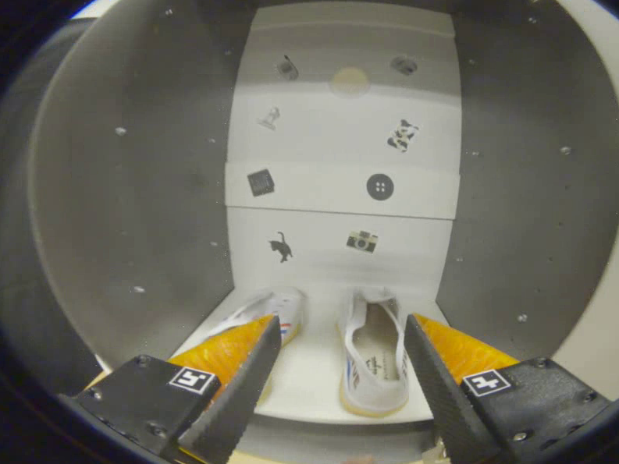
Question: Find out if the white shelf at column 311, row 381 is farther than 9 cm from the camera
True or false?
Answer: True.

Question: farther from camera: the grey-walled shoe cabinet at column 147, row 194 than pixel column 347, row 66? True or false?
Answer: False.

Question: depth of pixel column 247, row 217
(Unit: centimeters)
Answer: 38.2 cm.

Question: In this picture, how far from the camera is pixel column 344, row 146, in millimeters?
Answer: 331 mm.

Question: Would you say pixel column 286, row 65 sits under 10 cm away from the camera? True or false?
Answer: False.

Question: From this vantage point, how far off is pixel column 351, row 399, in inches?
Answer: 6.8 in.

